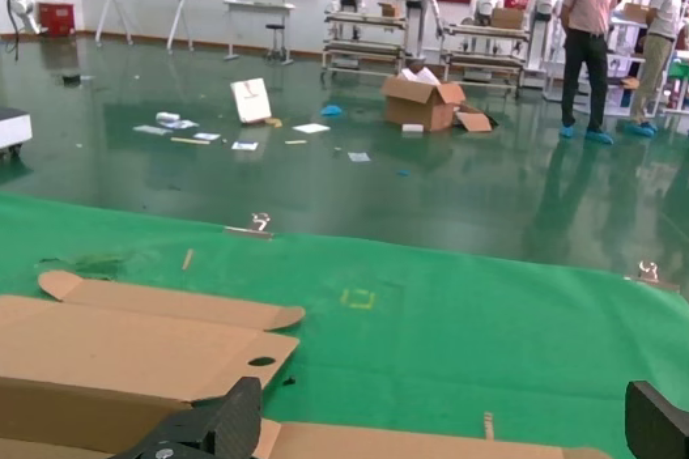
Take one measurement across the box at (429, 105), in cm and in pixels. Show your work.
Real size: about 58.2 cm
Opposite edges: (386, 100), (453, 108)
Size in pixels = sqrt((453 - 386)^2 + (108 - 100)^2) = 67 px
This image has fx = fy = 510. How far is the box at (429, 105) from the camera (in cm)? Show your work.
Distance from the camera = focal length * real size / size in pixels = 510 * 58.2 / 67 = 443.0 cm
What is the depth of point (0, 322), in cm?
48.1
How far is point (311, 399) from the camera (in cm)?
46.7
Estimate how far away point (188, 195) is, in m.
2.787
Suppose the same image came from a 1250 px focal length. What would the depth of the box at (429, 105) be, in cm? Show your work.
Distance from the camera = focal length * real size / size in pixels = 1250 * 58.2 / 67 = 1085.8 cm
